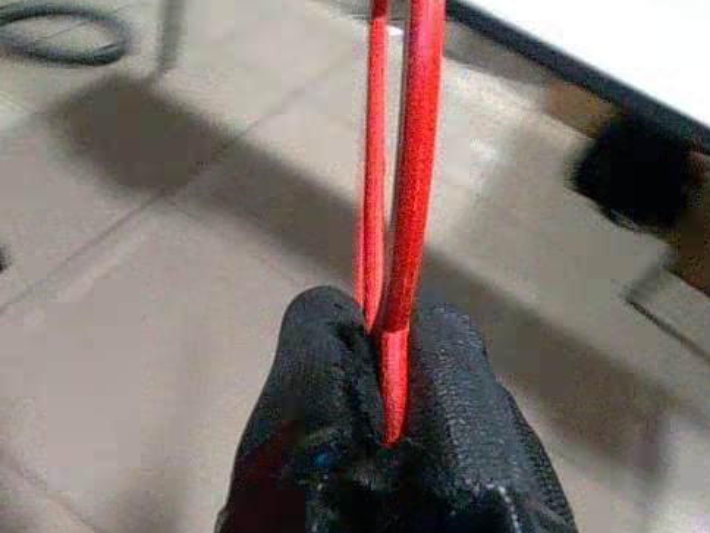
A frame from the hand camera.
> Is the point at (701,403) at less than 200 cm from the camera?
Yep
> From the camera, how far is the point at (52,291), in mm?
Roughly 926 mm
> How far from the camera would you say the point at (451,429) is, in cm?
Roughly 6.1 cm
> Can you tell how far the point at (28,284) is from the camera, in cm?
Roughly 92.4 cm
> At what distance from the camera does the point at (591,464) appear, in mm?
Roughly 947 mm
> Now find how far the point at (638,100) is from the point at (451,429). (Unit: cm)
Roughly 55.9 cm
